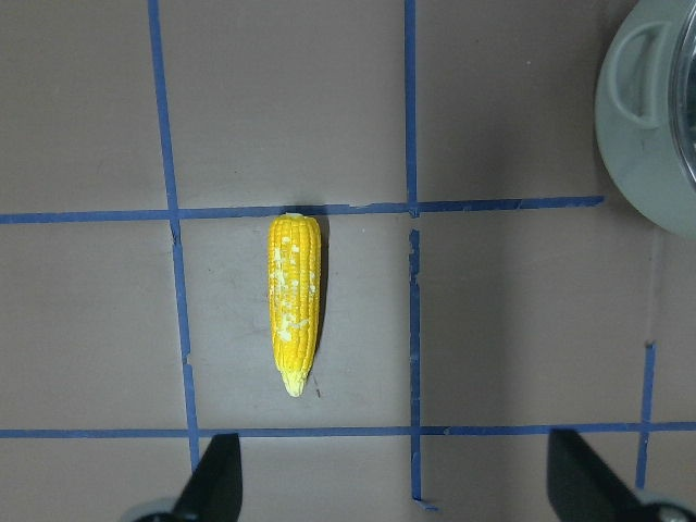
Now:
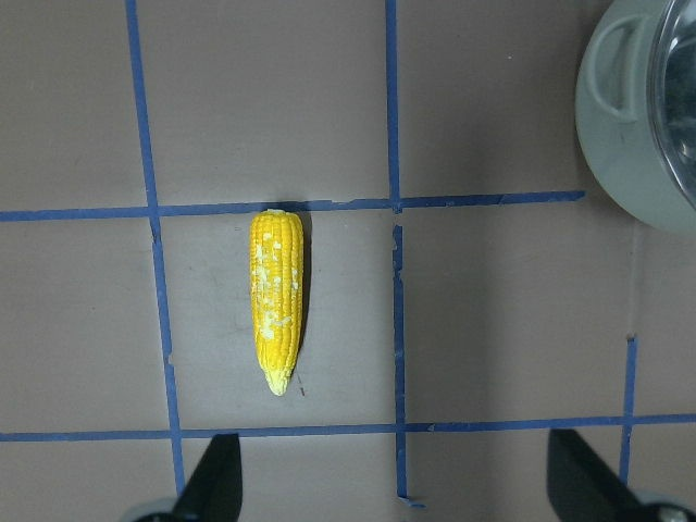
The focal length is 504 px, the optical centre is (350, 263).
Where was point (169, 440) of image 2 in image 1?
[186, 439]
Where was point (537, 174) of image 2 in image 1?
[556, 179]
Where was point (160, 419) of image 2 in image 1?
[178, 418]
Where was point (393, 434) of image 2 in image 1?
[408, 436]
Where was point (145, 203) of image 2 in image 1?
[165, 206]
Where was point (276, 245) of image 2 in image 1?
[294, 248]
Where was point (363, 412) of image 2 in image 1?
[379, 415]
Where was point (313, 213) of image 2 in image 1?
[331, 217]
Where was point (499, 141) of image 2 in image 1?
[517, 146]
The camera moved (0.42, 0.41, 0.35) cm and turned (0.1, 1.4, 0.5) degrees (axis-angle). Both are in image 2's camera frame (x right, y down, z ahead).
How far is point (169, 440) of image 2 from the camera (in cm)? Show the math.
In image 1: (186, 439)
Lens distortion: small
Corrected for the turn = (186, 439) rotated by (-0.1, -1.4, -0.5) degrees = (174, 443)
Parallax in x = 174 - 169 = 5 px, too small to triangulate
Depth by eye ≈ 54.0 cm
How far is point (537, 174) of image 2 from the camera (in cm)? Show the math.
In image 1: (556, 179)
Lens distortion: small
Corrected for the turn = (556, 179) rotated by (-0.1, -1.4, -0.5) degrees = (541, 179)
Parallax in y = 179 - 174 = 5 px, too small to triangulate
Depth by eye ≈ 48.6 cm
